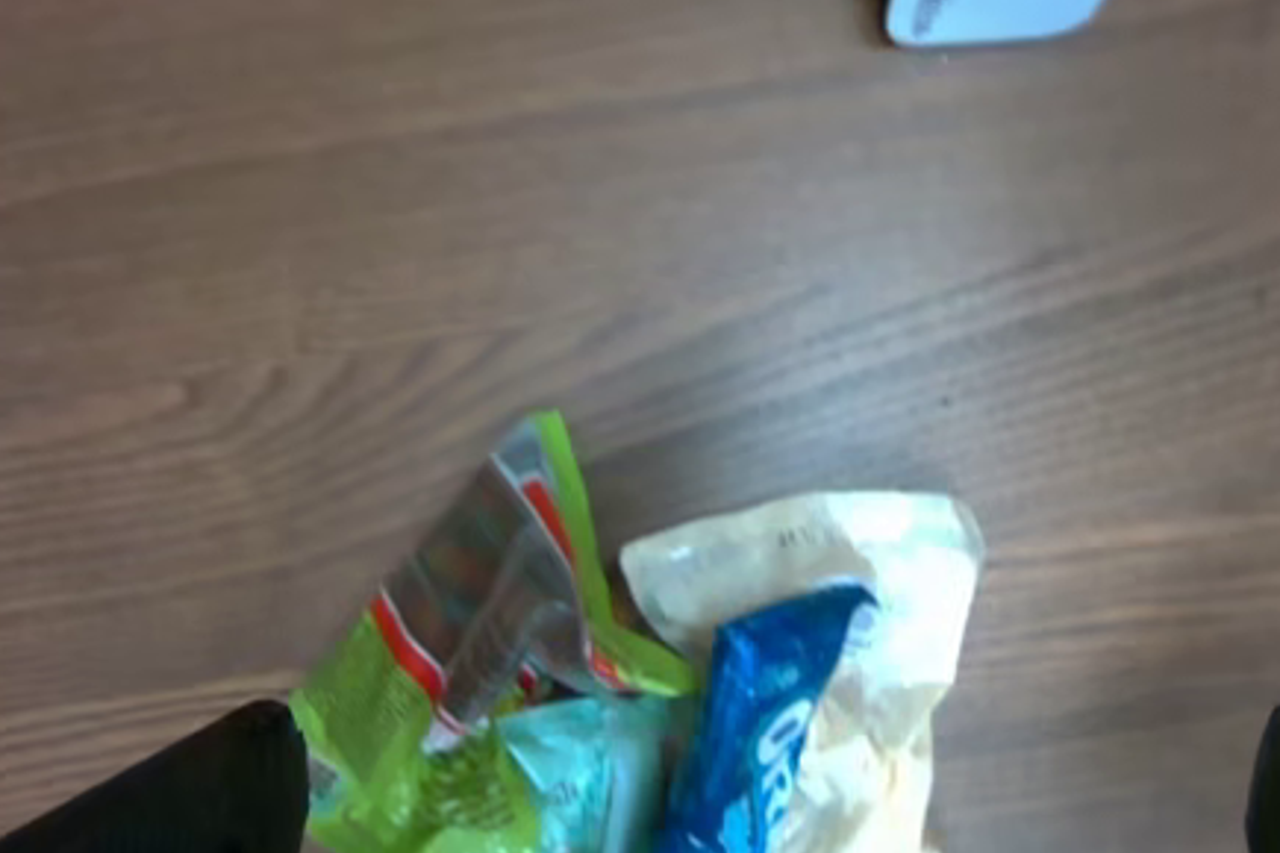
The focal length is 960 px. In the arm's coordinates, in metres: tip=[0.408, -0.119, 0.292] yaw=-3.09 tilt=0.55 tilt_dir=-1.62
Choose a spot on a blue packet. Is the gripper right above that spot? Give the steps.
Blue packet: at (781, 642)
Spot straight below the gripper: (717, 579)
Gap right in the picture ≈ 0.017 m
Gap up in the picture ≈ -0.014 m
Picture right, in the arm's axes = (cos(yaw), sin(yaw)) = (cos(-3.09), sin(-3.09)) = (-0.999, -0.052)
Picture up, in the arm's axes = (-sin(yaw), cos(yaw)) = (0.052, -0.999)
Move = gap right * picture right + gap up * picture up = 0.017 * (-0.999, -0.052) + (-0.014) * (0.052, -0.999) = (-0.018, 0.013) m
New position = tip + move = (0.408, -0.119) + (-0.018, 0.013) = (0.390, -0.106) m
Distance to move = sqrt((-0.018)^2 + 0.013^2) = 0.022 m
Lined up (within 0.02 m)? 0.022 >= 0.02, so no
